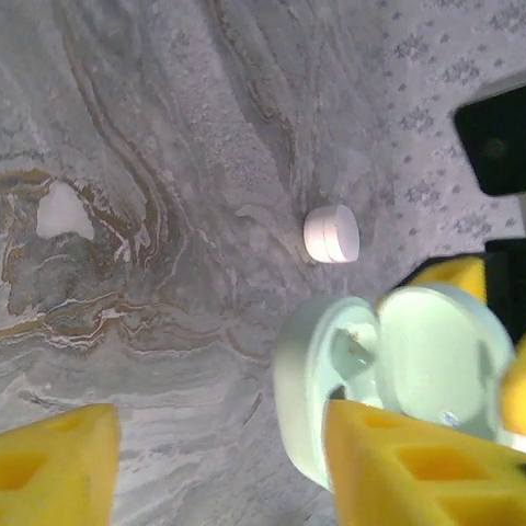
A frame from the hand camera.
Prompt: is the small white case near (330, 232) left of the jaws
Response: no

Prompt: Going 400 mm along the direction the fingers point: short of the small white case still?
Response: no

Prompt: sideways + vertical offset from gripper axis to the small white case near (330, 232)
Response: 76 mm right, then 34 mm down

